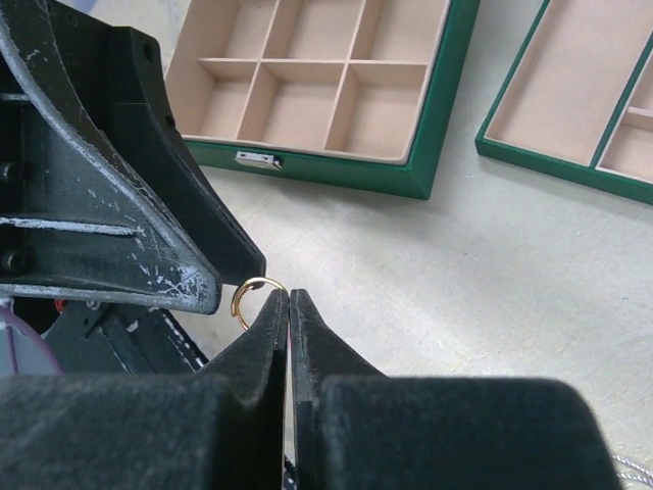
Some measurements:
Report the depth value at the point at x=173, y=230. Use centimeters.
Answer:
Close to 14 cm.
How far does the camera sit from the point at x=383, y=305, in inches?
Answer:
It's about 12 in away.
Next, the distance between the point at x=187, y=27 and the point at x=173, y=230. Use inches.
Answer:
About 12 in, straight-line.
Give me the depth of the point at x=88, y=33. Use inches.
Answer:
Looks like 7 in.
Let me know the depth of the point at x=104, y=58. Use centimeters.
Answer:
I'd say 17 cm.
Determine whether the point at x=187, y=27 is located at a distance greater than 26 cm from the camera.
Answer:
Yes.
